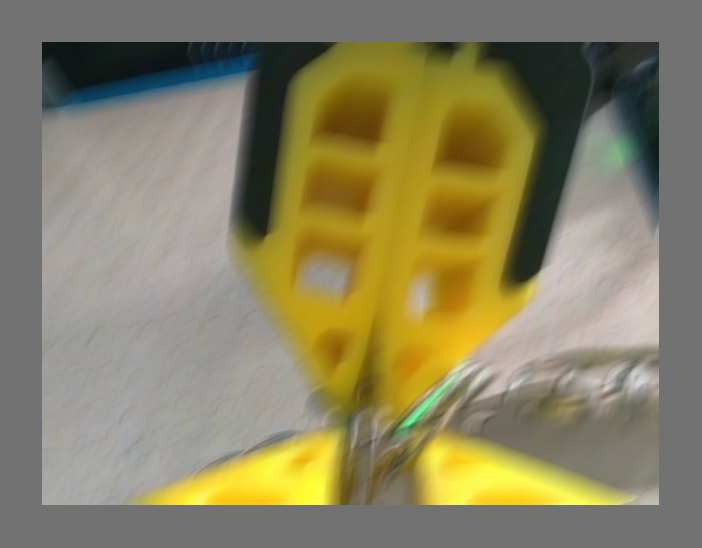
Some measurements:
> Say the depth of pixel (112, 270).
19.5 in
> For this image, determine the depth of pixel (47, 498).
13.9 in
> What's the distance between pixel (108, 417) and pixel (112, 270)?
6.1 in
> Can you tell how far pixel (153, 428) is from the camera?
14.6 in
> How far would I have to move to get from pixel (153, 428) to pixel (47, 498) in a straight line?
2.8 in
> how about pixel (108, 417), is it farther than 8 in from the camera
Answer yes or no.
yes
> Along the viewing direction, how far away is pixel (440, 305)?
3.9 in
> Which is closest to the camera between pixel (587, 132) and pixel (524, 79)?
pixel (524, 79)
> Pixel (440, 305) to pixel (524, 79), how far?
1.5 in
